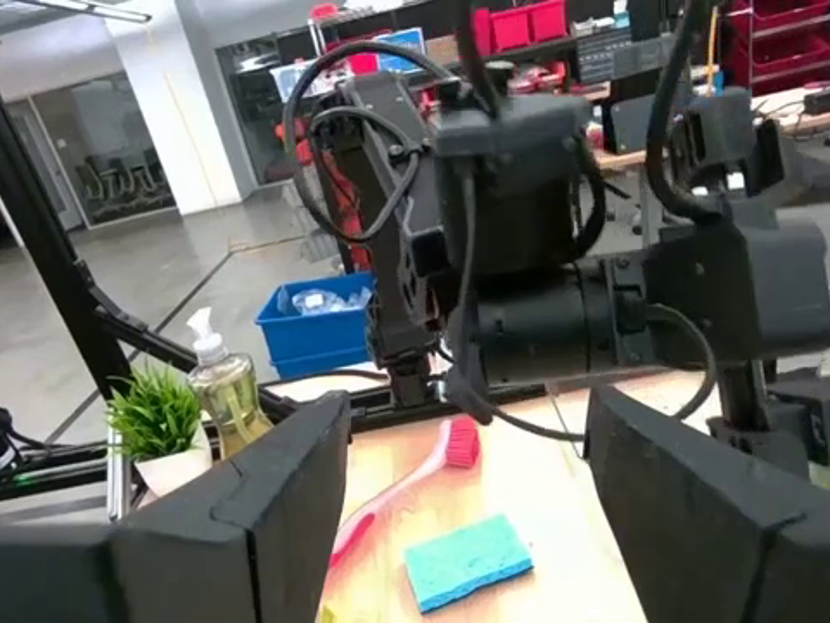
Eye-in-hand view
1. Filling the blank in 'the bottle located at [223, 378] is to the ___ of the blue sponge', which word makes it true, right or left?
left
2. In standard pixel coordinates, does the blue sponge have a smaller x-coordinate than the bottle located at [223, 378]?
no
